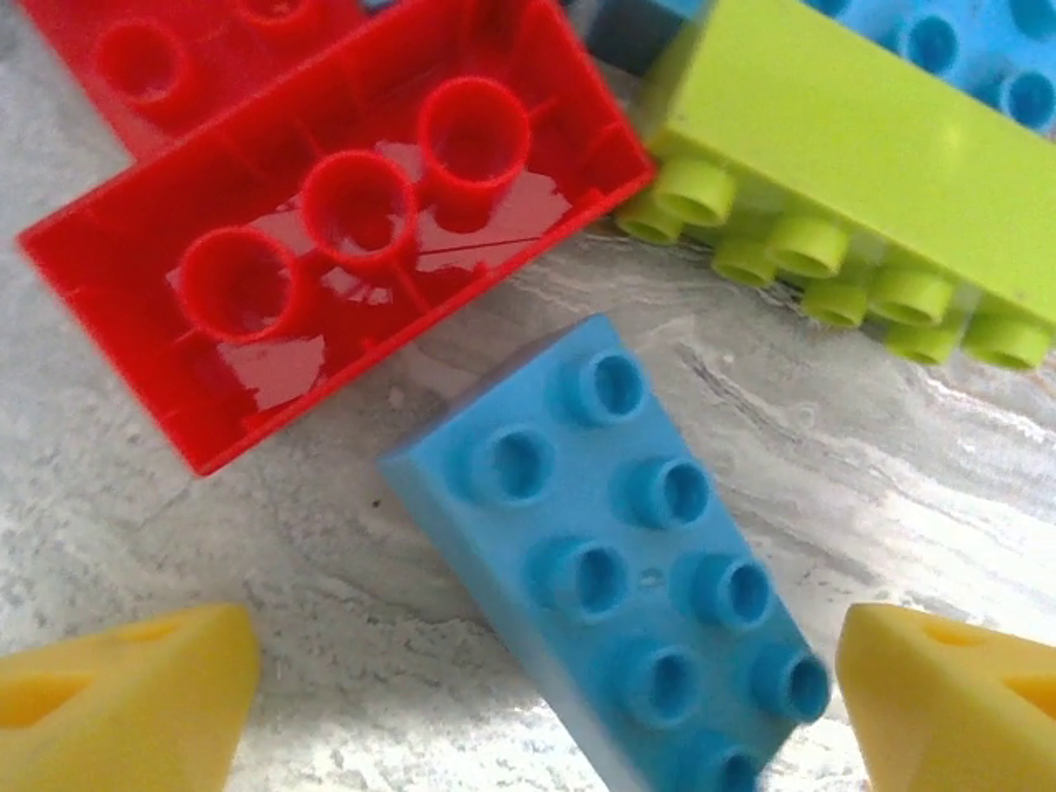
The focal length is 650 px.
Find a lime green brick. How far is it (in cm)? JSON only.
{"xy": [842, 165], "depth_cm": 7.3}
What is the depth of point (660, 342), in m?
0.103
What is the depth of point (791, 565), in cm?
11.0
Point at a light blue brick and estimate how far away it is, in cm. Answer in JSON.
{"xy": [619, 553], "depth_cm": 7.4}
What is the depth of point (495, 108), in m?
0.077
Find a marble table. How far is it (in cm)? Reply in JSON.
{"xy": [924, 479], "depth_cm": 11.3}
